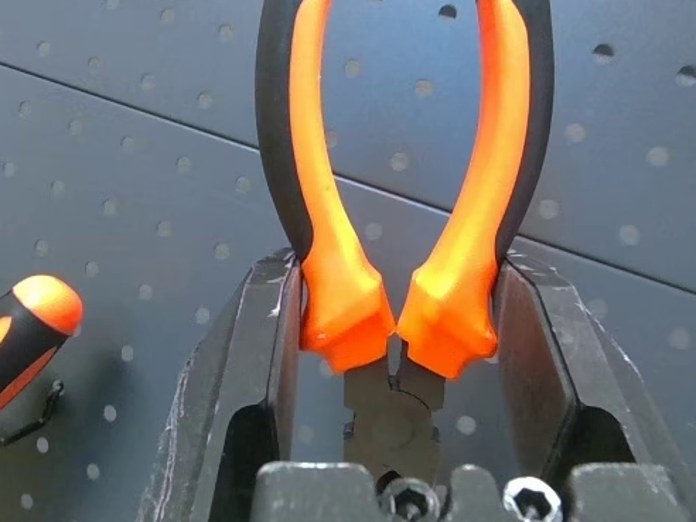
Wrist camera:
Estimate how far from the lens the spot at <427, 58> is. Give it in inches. ~7.5 in
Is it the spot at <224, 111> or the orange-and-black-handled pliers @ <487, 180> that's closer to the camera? The orange-and-black-handled pliers @ <487, 180>
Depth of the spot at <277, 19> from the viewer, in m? ~0.092 m
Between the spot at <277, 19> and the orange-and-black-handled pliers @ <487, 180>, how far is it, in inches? ~1.8 in
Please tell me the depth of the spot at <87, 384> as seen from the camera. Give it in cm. ~22.5 cm
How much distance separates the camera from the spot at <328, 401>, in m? ~0.199 m
